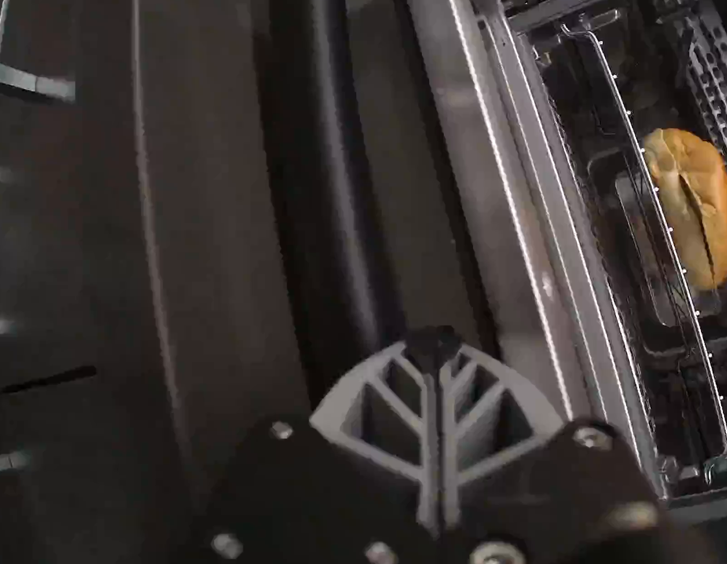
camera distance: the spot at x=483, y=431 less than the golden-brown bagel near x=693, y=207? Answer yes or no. yes
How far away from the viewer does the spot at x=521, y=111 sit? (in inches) I'd say 10 in.
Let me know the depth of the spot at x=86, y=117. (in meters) The depth is 0.13 m.
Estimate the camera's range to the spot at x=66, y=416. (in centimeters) I'd estimate 15 cm.
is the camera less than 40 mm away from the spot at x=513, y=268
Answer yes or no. no
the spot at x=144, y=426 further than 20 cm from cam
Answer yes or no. no
